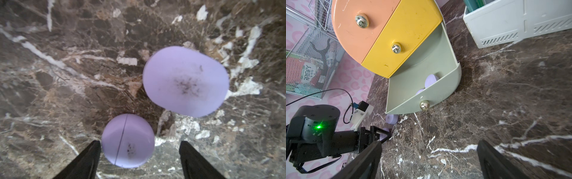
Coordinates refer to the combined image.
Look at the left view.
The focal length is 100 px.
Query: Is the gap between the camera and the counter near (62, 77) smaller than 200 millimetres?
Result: Yes
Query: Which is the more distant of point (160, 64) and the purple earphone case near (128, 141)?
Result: purple earphone case near (128, 141)
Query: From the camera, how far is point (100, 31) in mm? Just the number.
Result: 82
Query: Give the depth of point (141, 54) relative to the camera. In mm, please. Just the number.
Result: 86
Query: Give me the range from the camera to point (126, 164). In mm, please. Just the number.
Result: 91
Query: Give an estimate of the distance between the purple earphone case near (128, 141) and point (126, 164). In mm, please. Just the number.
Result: 24
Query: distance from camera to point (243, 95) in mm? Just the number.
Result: 93
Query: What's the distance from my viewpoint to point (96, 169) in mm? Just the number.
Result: 86
